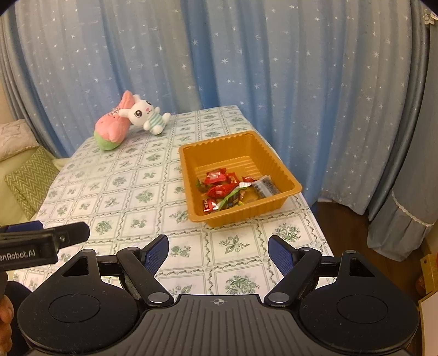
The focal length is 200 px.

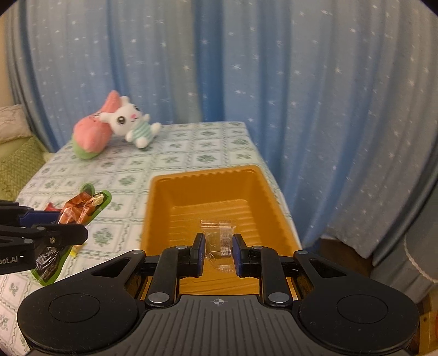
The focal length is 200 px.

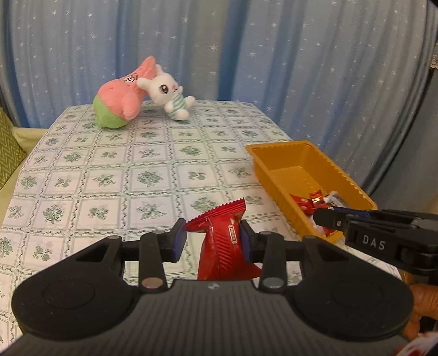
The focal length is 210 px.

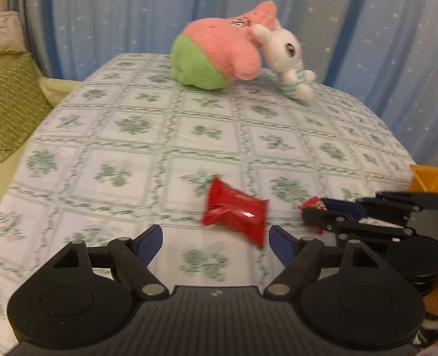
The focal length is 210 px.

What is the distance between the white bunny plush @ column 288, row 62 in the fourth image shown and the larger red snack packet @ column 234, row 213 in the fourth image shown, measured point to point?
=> Approx. 33.2 cm.
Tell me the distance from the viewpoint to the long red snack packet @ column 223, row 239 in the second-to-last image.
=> Approx. 12.9 cm.
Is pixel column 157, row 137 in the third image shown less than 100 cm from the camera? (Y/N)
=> Y.
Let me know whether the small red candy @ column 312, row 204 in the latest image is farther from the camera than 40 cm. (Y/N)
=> N.
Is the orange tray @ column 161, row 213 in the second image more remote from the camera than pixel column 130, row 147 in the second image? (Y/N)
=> N.
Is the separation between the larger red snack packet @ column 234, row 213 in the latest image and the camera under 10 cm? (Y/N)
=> N.
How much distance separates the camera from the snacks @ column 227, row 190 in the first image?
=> Approx. 44.4 cm.
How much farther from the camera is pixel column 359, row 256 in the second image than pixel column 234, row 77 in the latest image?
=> 74.0 cm.
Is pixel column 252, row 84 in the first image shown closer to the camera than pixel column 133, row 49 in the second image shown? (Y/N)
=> N.
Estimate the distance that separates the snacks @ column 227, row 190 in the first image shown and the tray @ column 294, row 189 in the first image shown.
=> Approx. 14.5 cm.
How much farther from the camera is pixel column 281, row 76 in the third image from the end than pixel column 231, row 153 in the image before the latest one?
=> 16.1 cm.
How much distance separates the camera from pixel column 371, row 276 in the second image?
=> Approx. 93.2 cm.
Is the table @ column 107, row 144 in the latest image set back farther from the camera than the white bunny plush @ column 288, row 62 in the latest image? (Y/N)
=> N.
